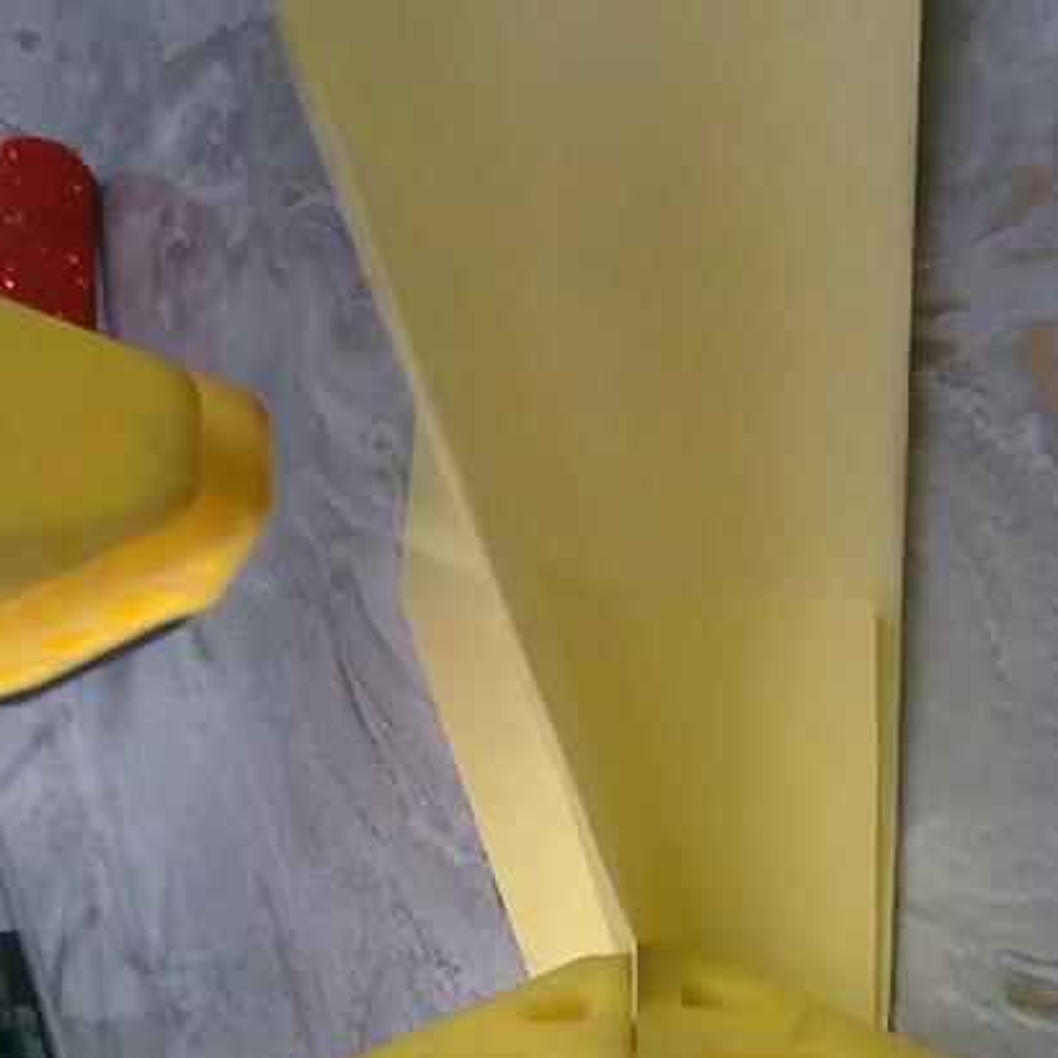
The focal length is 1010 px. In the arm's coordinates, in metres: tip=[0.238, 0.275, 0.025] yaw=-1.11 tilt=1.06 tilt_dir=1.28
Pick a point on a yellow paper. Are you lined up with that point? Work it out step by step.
Yellow paper: pixel (633, 207)
Where the gripper would land if lowered vertically: (722, 988)
Error right in the picture ≈ 0.006 m (measured in the arm's xy plane; from this camera angle, the point appears left of the landing spot)
Error up in the picture ≈ 0.077 m
Picture right, in the arm's axes = (cos(yaw), sin(yaw)) = (cos(-1.11), sin(-1.11)) = (0.445, -0.896)
Picture up, in the arm's axes = (-sin(yaw), cos(yaw)) = (0.896, 0.445)
Move = error right × picture right + error up × picture up = 0.006 × (0.445, -0.896) + 0.077 × (0.896, 0.445) = (0.072, 0.029) m
Target = tip + move = (0.238, 0.275) + (0.072, 0.029) = (0.310, 0.304) m
Distance to move = √(0.072² + 0.029²) = 0.078 m
Lined up (within 0.02 m)? 0.078 ≥ 0.02, so no
